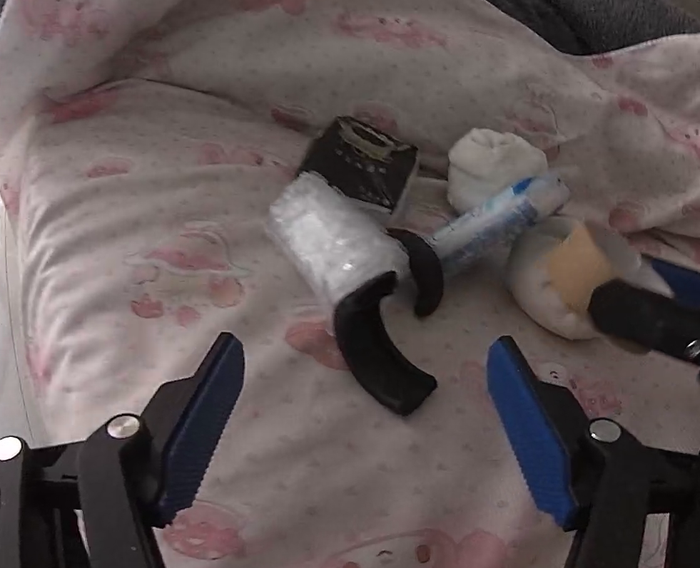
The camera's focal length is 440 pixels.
The distance between the lens and the spot at (248, 233) is 20.0 centimeters.
The Euclidean distance from the spot at (205, 159) to the spot at (267, 226) measures 6.7 centimeters.
The spot at (178, 257) sits 18.1 centimeters from the camera.
The segment joining the spot at (248, 233) and the spot at (178, 257) has a length of 3.6 centimeters.
The camera is separated from the spot at (432, 116) by 26.5 centimeters.
